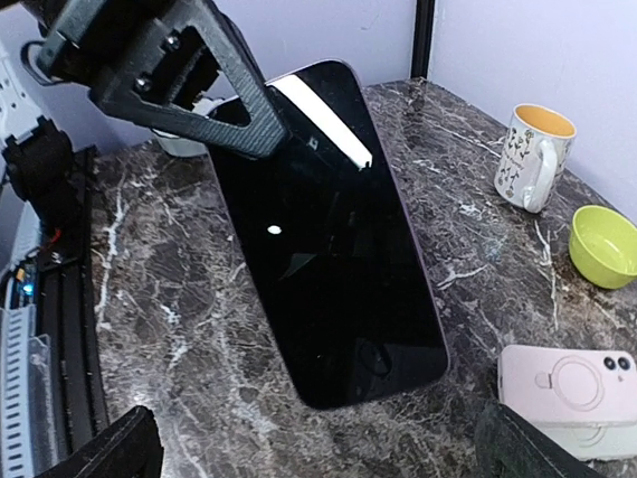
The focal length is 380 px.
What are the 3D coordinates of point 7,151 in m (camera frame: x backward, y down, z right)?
(-0.332, -0.100, -0.358)

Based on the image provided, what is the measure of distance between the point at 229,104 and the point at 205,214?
33.3 centimetres

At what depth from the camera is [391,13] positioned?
0.717m

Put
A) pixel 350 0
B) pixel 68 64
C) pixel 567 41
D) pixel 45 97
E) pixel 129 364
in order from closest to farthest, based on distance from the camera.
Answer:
pixel 68 64, pixel 129 364, pixel 567 41, pixel 45 97, pixel 350 0

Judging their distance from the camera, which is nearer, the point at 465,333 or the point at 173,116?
the point at 173,116

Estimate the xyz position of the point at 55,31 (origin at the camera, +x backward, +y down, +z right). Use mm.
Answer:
(-113, -83, -106)

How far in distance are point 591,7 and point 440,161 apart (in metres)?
0.363

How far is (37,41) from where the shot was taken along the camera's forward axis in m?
0.448

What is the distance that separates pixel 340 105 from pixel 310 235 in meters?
0.053

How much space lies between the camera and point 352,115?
145 mm

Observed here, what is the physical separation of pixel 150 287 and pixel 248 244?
27.8 centimetres

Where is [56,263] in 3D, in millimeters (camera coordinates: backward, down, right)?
(-396, 30, -323)

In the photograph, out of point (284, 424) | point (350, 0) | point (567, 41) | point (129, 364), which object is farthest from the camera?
point (350, 0)

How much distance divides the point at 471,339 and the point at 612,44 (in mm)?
493

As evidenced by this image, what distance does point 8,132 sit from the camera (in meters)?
0.325

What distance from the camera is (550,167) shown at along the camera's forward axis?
370 mm

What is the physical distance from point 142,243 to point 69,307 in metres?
0.118

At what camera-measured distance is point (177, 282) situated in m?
0.388

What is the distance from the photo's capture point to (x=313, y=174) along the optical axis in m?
0.150

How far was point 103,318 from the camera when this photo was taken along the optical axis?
0.353m

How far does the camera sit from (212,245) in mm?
427

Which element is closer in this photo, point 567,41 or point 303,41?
point 567,41

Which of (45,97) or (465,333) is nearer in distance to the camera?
(465,333)
